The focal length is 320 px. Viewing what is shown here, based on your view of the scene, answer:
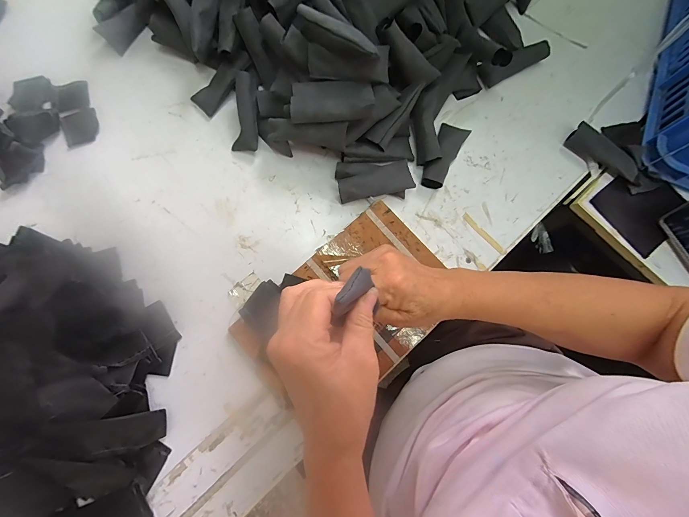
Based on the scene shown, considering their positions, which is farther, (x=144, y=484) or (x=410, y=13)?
(x=410, y=13)

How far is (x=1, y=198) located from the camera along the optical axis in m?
0.452

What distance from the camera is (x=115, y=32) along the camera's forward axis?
49.5 cm

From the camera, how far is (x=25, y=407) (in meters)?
0.327

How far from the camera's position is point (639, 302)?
0.892ft

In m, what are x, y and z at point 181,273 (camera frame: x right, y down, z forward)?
(-0.224, 0.021, 0.432)

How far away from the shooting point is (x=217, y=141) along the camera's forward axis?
47.6 centimetres

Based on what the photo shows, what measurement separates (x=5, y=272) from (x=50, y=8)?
1.434 feet

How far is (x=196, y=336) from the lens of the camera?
1.371ft

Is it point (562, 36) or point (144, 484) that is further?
point (562, 36)

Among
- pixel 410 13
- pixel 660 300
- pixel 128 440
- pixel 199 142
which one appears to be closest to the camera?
pixel 660 300

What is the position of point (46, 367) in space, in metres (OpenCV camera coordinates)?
(-0.318, 0.116, 0.336)

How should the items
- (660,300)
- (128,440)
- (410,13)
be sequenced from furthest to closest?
(410,13), (128,440), (660,300)

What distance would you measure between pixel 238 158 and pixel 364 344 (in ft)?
1.239

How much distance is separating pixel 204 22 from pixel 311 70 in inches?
6.84

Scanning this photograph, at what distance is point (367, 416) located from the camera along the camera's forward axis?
0.195 m

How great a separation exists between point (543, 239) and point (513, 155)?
176 millimetres

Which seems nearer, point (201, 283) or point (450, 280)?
point (450, 280)

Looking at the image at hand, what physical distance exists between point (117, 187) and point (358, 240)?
356mm

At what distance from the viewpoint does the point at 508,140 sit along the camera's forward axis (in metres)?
0.479

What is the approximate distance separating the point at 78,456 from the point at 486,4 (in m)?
0.779

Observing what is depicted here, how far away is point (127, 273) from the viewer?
0.421 m

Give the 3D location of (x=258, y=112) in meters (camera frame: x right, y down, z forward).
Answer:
(-0.124, -0.210, 0.455)
